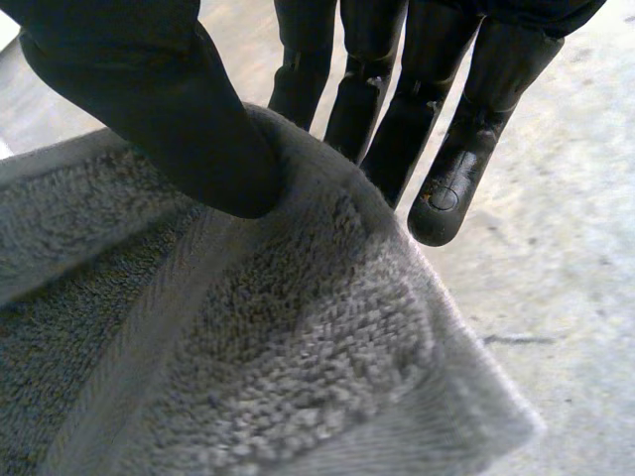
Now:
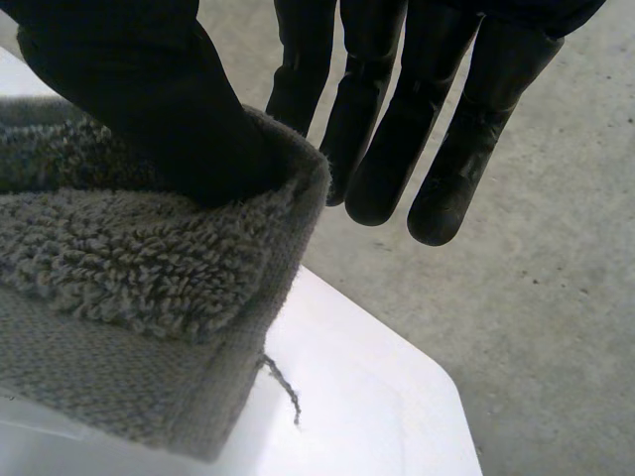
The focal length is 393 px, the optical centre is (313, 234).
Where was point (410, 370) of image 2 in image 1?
out of view
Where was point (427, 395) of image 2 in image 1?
out of view
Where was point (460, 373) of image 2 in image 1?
out of view
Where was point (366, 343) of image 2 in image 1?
out of view
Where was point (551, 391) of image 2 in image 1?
out of view
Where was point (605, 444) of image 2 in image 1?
out of view
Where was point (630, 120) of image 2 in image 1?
[568, 401]
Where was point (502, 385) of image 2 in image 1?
out of view
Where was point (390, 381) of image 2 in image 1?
out of view
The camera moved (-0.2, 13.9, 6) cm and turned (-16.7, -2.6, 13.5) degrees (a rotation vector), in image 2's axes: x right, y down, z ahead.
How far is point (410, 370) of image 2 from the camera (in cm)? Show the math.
Match in image 1: out of view, so can't triangulate
Estimated depth ≈ 58.8 cm
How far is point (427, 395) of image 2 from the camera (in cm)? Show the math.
Match in image 1: out of view, so can't triangulate
Estimated depth ≈ 55.4 cm
